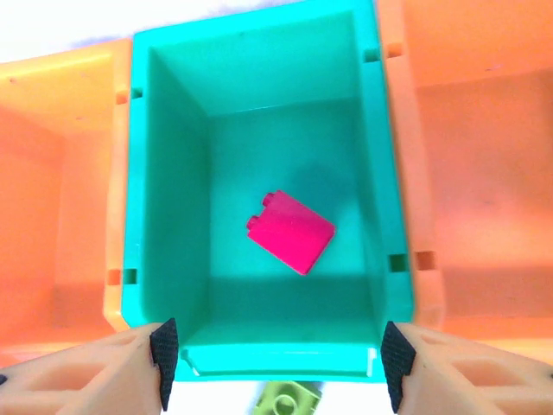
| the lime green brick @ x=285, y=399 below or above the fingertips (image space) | Below |
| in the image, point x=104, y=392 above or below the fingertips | Below |
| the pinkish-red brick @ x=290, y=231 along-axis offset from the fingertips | 87 mm |
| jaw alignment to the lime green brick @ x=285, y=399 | Right by 5 mm, down by 108 mm |
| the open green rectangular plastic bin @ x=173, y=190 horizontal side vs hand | Left |
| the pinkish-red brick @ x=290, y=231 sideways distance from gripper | Right by 7 mm |
